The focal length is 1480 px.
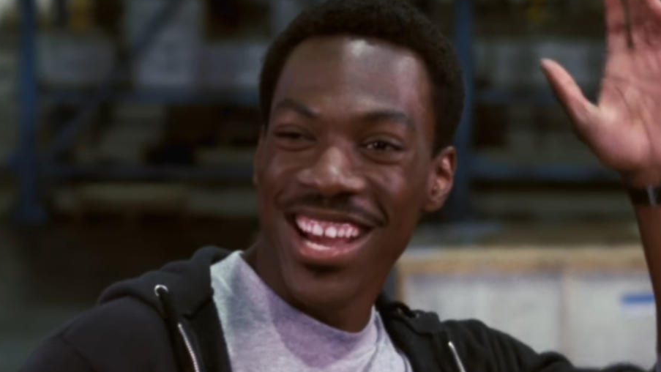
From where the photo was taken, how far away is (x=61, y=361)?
73.1 inches

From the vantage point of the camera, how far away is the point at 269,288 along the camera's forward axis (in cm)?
211

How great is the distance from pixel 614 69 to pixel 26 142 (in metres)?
9.39

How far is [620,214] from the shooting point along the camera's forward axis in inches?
464

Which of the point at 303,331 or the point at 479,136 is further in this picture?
the point at 479,136

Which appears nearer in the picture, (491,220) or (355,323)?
(355,323)

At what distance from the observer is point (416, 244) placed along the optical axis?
5.76 meters

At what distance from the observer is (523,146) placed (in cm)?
1092

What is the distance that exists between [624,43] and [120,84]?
930 centimetres

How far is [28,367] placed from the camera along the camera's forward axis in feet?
6.12

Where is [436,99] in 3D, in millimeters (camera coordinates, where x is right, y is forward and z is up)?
(157, 2188, 128)

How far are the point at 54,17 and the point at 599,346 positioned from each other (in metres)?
9.30

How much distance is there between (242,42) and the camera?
10.8 m

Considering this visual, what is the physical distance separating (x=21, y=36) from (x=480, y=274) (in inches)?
242

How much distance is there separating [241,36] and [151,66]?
2.32 feet

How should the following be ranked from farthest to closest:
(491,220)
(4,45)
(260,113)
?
(4,45)
(491,220)
(260,113)

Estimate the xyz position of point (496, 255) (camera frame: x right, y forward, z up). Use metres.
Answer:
(0.62, 5.52, -0.26)

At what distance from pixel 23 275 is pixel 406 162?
25.5 feet

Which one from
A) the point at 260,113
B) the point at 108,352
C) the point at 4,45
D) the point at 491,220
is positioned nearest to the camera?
the point at 108,352

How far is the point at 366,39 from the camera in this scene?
2.12 meters

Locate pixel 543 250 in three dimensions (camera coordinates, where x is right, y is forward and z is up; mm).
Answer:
(810, 5626, -244)

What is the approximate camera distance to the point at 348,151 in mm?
2071
